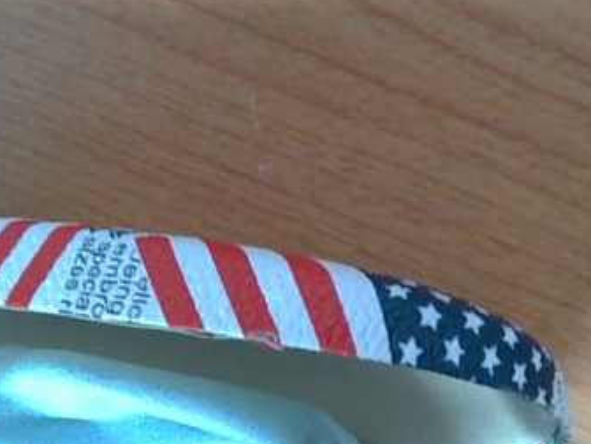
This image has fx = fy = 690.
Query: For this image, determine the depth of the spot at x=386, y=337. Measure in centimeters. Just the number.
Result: 7.2
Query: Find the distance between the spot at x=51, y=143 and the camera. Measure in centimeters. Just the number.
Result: 14.7
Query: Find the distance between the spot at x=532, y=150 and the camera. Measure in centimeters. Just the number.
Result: 11.0
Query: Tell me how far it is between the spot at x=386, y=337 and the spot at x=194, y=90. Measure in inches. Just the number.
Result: 3.0
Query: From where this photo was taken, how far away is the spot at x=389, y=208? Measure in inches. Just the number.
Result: 4.8
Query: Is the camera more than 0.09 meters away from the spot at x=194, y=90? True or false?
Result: True
